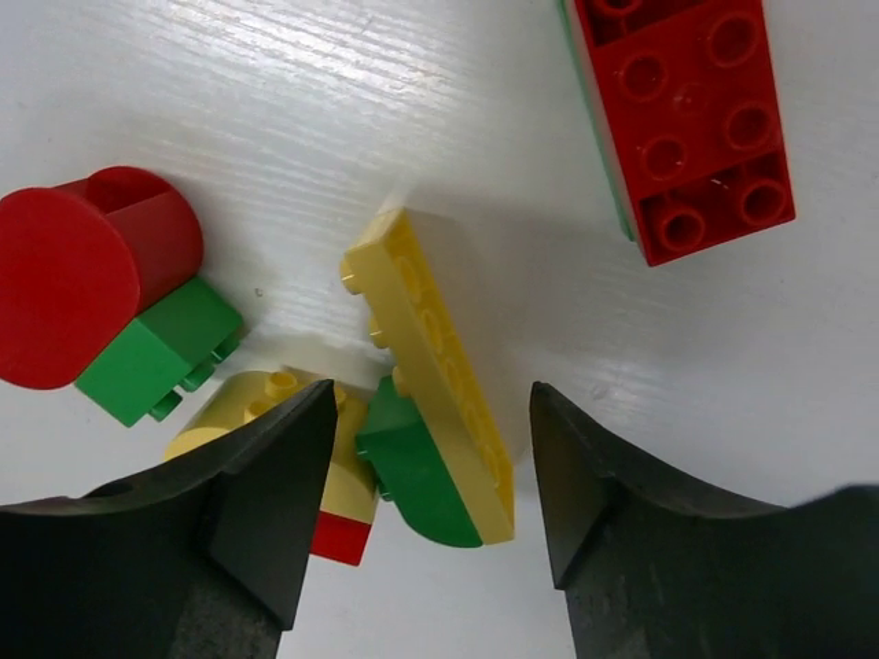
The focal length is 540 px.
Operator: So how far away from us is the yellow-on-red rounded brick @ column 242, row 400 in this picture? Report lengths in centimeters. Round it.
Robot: about 16 cm
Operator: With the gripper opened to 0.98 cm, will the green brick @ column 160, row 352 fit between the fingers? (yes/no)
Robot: no
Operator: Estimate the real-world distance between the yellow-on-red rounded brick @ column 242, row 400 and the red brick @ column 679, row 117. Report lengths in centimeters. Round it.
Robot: about 13 cm
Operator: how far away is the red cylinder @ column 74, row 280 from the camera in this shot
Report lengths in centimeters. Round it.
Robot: about 13 cm
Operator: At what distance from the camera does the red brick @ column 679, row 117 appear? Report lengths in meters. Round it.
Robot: about 0.11 m
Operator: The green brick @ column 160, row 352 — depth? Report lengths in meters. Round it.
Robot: about 0.14 m
